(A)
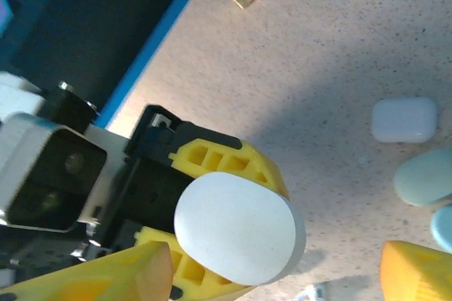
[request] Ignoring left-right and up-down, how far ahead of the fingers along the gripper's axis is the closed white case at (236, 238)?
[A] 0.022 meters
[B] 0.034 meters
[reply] [B] 0.034 meters
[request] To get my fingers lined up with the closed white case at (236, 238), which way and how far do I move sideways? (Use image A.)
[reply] 0.015 meters left
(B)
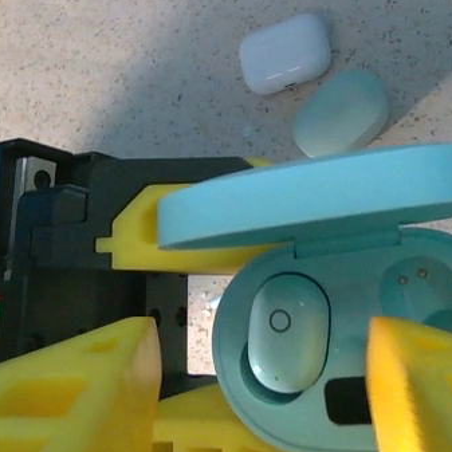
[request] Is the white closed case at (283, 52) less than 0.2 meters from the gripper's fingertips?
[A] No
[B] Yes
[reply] [A] No
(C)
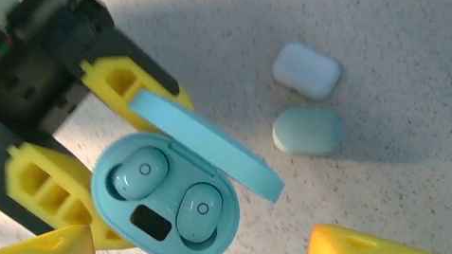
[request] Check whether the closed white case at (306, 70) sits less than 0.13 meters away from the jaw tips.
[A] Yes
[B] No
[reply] [B] No
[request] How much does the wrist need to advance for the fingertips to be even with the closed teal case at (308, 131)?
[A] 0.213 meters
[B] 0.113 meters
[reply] [A] 0.213 meters
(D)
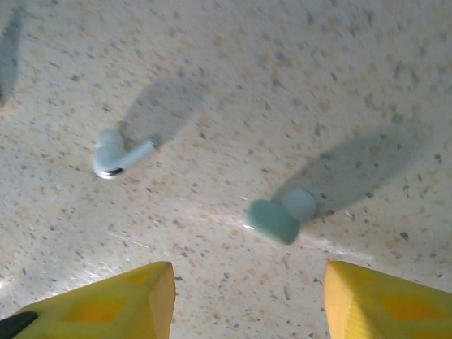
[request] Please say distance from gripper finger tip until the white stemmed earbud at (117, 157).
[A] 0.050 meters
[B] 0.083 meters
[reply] [B] 0.083 meters
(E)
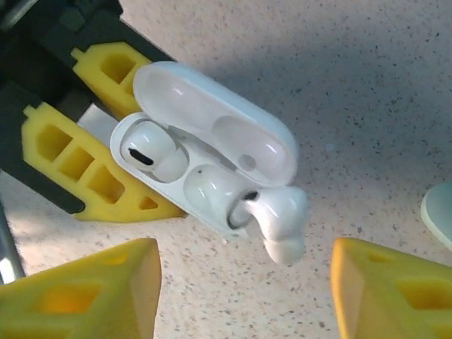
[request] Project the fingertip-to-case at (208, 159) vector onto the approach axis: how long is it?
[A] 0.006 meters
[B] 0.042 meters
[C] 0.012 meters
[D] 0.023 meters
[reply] [B] 0.042 meters
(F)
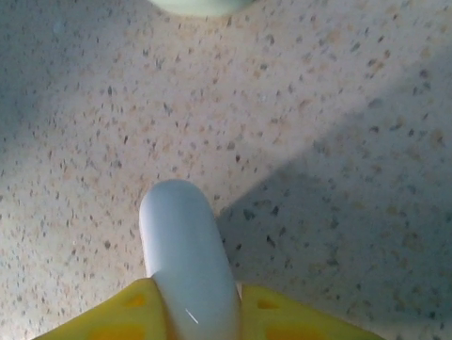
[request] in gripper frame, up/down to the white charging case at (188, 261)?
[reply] 0.013 meters up
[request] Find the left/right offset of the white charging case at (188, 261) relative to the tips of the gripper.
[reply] 0.004 meters left
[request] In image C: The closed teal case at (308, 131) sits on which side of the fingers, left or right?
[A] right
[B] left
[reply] [A] right
